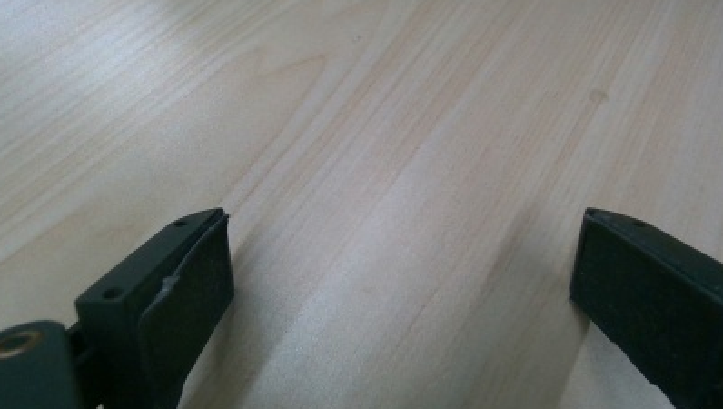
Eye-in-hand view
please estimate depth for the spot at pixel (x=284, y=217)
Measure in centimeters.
approximately 11.1 cm
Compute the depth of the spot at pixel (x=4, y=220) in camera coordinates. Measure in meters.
approximately 0.111 m
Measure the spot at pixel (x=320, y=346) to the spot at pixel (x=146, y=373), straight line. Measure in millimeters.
approximately 43 mm
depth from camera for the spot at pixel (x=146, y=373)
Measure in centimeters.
approximately 6.1 cm
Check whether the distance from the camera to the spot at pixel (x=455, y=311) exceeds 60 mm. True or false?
true
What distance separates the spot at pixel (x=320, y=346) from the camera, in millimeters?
approximately 95 mm
